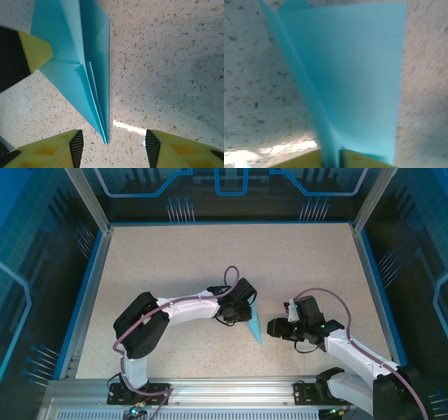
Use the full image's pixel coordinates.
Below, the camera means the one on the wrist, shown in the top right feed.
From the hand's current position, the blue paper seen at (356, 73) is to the right.
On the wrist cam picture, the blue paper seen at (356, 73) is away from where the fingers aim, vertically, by 3.3 cm up.
